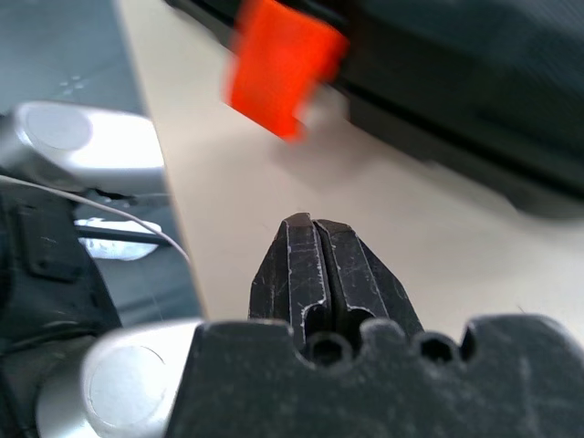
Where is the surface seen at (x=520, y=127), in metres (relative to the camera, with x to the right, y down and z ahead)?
(0.064, -0.025, 0.101)

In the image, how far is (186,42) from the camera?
0.185 metres

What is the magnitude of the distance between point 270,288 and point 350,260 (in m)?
0.017

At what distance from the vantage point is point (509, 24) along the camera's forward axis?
0.292 ft

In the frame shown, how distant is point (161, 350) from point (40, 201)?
0.151m

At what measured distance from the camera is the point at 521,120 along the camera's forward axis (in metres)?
0.100

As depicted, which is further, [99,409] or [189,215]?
[99,409]

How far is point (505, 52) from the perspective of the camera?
3.58 inches

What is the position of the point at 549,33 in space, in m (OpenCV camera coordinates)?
(0.062, -0.044, 0.087)

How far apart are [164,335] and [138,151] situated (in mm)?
193

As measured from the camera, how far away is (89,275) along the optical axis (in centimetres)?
29.7

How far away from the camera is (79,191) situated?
0.331 m

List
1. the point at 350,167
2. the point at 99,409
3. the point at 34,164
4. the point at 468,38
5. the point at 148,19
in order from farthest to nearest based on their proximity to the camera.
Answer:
1. the point at 34,164
2. the point at 99,409
3. the point at 148,19
4. the point at 350,167
5. the point at 468,38

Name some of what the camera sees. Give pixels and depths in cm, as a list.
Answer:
- latch (284, 64): 10.3 cm

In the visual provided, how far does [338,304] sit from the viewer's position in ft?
0.209

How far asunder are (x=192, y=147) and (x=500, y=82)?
0.121 metres

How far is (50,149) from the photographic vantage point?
12.05 inches

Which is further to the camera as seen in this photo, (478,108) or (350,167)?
(350,167)
